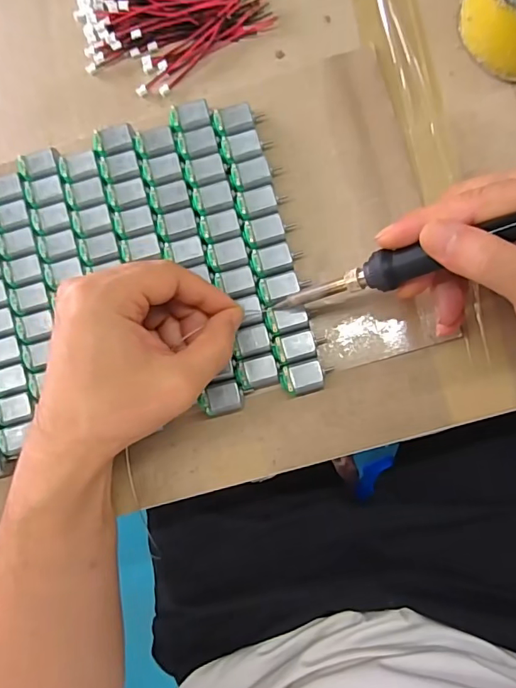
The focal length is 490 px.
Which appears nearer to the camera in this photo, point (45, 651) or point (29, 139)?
point (45, 651)

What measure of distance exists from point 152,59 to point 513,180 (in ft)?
0.862

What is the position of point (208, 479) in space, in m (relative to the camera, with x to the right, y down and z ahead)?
(-0.031, 0.091, 0.321)

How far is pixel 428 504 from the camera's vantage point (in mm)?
430

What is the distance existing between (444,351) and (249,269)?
0.136m

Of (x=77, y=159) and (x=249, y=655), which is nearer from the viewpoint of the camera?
(x=77, y=159)

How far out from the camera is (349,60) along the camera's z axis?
0.338 m

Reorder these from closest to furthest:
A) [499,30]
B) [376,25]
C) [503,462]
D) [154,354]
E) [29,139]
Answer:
1. [154,354]
2. [499,30]
3. [376,25]
4. [29,139]
5. [503,462]

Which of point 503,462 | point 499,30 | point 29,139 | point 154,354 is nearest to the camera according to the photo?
point 154,354

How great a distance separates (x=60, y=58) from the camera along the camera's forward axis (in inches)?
14.89

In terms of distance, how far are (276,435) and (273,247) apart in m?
0.122

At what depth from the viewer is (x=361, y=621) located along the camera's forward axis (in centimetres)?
37.7

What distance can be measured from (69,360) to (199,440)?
0.362 feet

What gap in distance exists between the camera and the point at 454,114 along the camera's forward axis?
32.3 centimetres

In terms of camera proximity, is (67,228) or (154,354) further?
(67,228)

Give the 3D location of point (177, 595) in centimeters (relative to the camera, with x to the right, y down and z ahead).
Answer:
(-7.2, 23.3, 44.0)

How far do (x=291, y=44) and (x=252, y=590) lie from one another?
433mm

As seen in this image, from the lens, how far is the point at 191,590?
1.431 feet

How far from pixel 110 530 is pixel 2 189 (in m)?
0.240

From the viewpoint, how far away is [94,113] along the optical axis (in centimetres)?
37.0

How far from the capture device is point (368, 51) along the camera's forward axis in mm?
337

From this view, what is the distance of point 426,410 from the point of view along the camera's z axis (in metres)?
0.302

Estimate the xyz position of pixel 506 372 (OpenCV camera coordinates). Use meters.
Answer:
(0.159, 0.019, 0.296)
